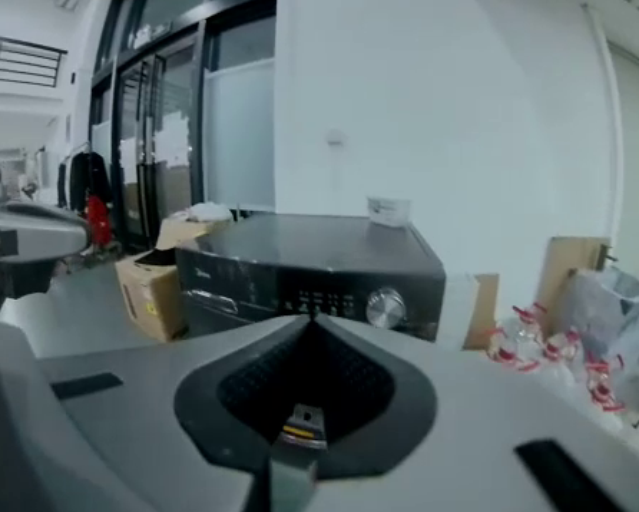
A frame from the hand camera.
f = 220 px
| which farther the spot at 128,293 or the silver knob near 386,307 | spot at 128,293 |
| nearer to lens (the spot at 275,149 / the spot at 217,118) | spot at 275,149 |
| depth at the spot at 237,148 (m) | 1.64 |
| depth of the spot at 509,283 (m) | 1.09 |
